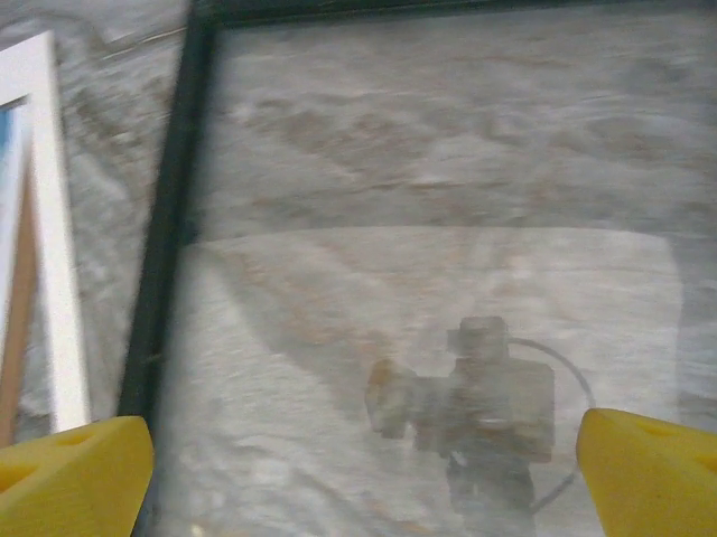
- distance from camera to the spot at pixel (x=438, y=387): 23 cm
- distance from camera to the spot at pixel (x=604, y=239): 22 cm
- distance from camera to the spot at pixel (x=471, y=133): 25 cm
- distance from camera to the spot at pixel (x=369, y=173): 26 cm
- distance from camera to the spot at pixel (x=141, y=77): 32 cm
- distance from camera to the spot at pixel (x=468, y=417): 22 cm
